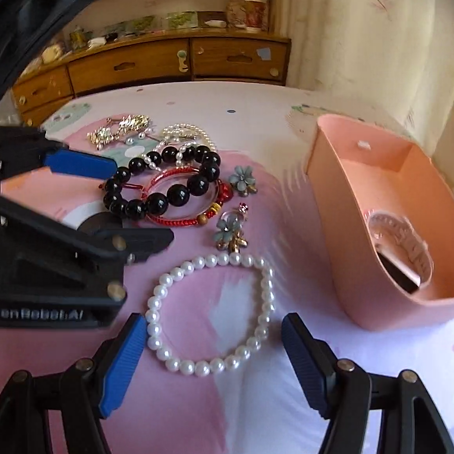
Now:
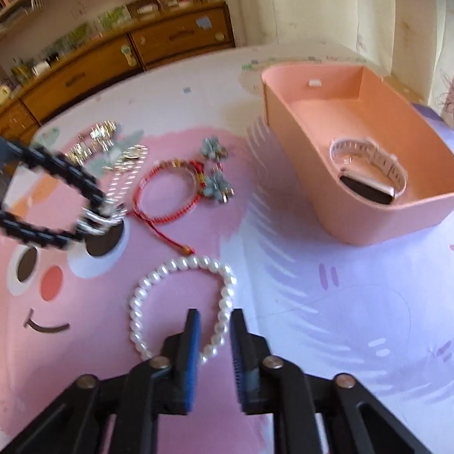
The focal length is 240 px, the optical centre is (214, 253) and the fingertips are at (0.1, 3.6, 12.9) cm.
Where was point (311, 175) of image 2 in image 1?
[343, 240]
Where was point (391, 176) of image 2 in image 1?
[417, 264]
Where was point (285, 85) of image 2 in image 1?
[336, 138]
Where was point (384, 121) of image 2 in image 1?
[420, 204]
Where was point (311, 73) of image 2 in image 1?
[363, 133]
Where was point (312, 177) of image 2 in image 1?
[343, 242]
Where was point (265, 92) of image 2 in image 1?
[316, 138]
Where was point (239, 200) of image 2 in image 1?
[256, 245]
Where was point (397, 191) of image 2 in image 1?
[421, 281]
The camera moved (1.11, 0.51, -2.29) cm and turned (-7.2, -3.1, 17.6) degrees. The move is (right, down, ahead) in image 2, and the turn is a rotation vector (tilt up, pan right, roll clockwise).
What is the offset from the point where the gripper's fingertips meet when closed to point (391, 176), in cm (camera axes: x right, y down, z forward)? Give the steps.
In image 1: (417, 264)
Lens distortion: too large to triangulate
Estimated depth ≈ 14.5 cm
Right of the camera ≈ 14.2 cm
Down from the camera ≈ -6.1 cm
From the fingertips = (right, down, depth) - fingertips = (14.2, -6.1, 14.5) - (0.1, 3.6, 12.9) = (14.1, -9.7, 1.6) cm
Between the fingers? no
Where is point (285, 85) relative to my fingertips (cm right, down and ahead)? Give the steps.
In image 1: (336, 138)
Lens distortion: too large to triangulate
Estimated depth ≈ 18.7 cm
Right of the camera ≈ 7.1 cm
Down from the camera ≈ -16.6 cm
From the fingertips = (right, down, depth) - fingertips = (7.1, -16.6, 18.7) - (0.1, 3.6, 12.9) = (7.0, -20.2, 5.8) cm
Between the fingers? no
